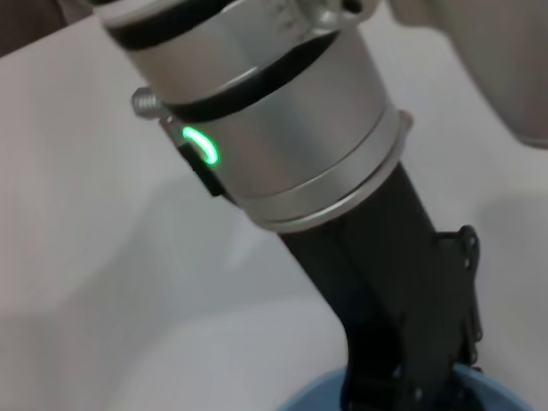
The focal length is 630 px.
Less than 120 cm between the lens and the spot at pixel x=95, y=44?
Yes.
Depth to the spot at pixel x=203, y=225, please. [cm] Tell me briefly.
It's roughly 46.0 cm from the lens.
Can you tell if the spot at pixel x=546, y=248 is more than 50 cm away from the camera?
No.
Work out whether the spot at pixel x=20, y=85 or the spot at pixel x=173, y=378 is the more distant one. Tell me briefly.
The spot at pixel x=20, y=85 sits farther back.
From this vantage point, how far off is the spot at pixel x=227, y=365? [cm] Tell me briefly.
Depth: 39.5 cm.
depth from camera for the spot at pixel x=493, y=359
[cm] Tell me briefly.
Depth: 35.5 cm.
